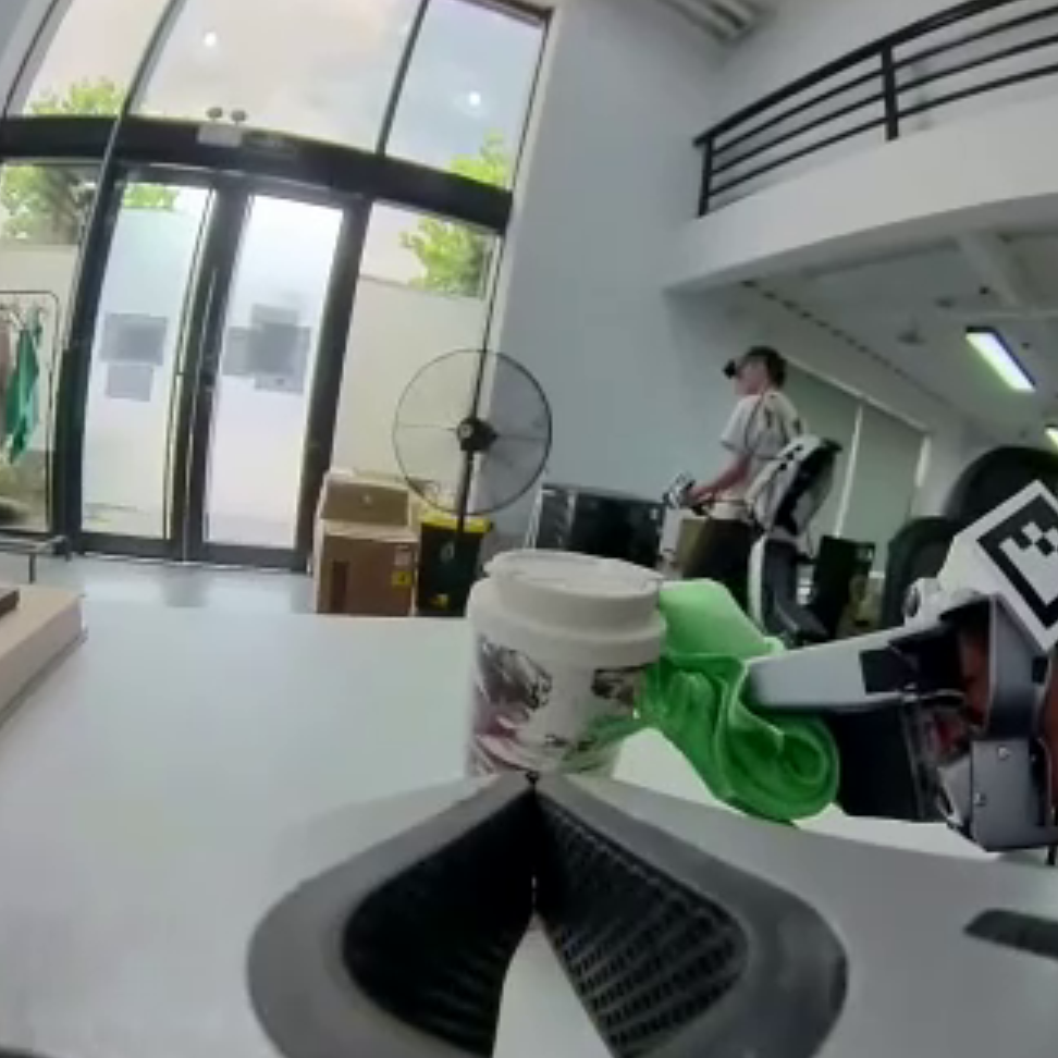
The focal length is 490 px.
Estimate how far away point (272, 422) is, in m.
2.81
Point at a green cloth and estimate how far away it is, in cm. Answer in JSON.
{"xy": [772, 769], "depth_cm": 19.6}
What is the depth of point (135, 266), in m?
2.26
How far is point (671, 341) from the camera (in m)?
3.40
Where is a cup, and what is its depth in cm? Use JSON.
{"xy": [569, 635], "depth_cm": 18.2}
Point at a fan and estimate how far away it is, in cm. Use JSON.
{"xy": [497, 403], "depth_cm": 294.3}
